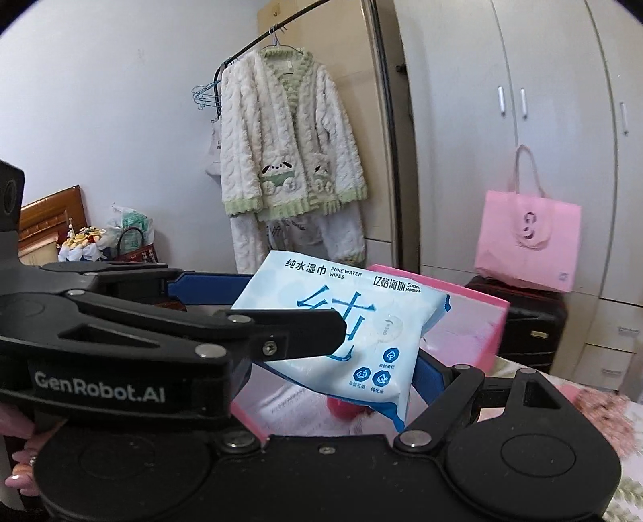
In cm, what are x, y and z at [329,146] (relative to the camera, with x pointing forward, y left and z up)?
(105.8, -1.5, 52.5)

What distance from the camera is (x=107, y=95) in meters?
0.880

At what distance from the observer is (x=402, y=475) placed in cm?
4.6

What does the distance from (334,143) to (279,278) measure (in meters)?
1.034

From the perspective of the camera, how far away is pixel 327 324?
11.2 centimetres

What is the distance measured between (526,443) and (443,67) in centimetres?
106.2

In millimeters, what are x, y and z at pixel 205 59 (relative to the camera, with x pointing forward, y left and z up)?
(1138, 631, 1175)

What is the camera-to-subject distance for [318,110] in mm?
986

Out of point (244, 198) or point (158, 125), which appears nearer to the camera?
point (244, 198)

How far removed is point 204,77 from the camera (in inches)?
46.32

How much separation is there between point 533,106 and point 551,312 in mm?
613

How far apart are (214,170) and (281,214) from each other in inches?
25.21

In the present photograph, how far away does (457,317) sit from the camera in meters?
0.358

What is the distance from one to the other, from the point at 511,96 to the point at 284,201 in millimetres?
830

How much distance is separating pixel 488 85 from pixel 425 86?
8.60 inches

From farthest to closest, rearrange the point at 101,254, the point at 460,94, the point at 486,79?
the point at 101,254, the point at 460,94, the point at 486,79

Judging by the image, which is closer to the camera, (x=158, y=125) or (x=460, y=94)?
(x=460, y=94)

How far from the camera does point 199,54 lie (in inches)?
43.58

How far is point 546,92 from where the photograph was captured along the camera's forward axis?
22.21 inches

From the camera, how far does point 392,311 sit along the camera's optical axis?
0.137 meters

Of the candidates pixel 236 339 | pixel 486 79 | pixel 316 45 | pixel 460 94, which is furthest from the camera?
pixel 316 45

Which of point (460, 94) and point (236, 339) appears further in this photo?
point (460, 94)

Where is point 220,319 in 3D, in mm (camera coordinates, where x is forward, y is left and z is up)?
(80, 30, -10)
